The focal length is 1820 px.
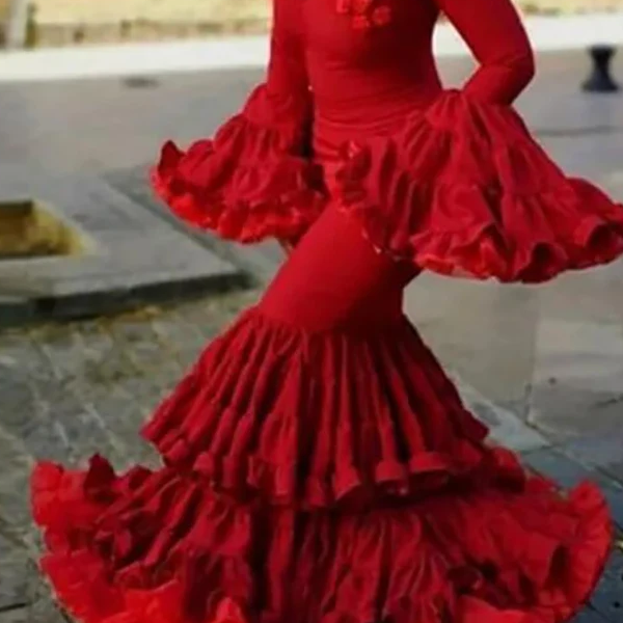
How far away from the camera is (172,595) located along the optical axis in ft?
10.8

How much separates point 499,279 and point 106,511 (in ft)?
3.35

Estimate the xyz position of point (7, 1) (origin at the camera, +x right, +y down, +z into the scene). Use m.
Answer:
(-2.68, -2.73, 16.03)

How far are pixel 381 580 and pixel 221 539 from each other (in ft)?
1.01

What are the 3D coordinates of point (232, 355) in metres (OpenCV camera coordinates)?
(-0.15, 0.08, 3.48)

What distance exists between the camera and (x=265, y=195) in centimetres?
351

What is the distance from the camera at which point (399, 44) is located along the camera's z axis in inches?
130

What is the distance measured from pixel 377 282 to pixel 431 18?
0.50 metres

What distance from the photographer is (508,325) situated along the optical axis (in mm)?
6921

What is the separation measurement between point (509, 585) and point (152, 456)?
204 cm

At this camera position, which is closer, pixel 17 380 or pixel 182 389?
pixel 182 389

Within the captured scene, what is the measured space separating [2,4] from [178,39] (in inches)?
61.9

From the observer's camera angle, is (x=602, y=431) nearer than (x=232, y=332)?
No

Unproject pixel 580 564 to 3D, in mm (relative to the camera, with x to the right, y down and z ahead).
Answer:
(516, 484, 3510)

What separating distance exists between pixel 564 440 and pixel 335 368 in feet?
7.56

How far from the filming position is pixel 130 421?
5.65 metres

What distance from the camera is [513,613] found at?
3.31 metres

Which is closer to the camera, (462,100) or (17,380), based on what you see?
(462,100)

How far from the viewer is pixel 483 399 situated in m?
5.96

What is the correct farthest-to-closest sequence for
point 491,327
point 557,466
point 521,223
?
1. point 491,327
2. point 557,466
3. point 521,223

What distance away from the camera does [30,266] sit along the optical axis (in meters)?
7.14

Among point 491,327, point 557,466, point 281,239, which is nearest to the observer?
point 281,239

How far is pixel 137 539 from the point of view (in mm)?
3516
